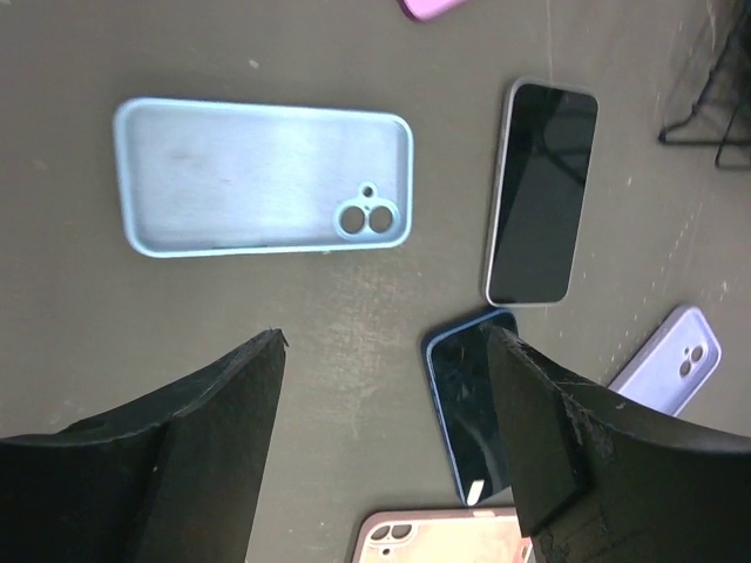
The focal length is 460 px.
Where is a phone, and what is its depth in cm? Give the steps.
Position in the image: (548, 123)
Edges: (520, 303), (555, 86)
Size in the image = √((555 - 520)² + (303 - 86)²) = 220 px
True size ≈ 14.7 cm
Distance from the camera = focal length × true size / size in the image = 460 × 14.7 / 220 = 30.7 cm
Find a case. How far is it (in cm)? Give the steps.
Position in the image: (220, 178)
Edges: (119, 178), (412, 178)
Size in the image = 412 - 119 = 293 px
True size ≈ 15.4 cm
Distance from the camera = focal length × true size / size in the image = 460 × 15.4 / 293 = 24.2 cm
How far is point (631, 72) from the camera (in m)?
0.324
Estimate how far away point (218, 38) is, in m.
0.227
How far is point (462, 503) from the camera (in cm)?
34.8
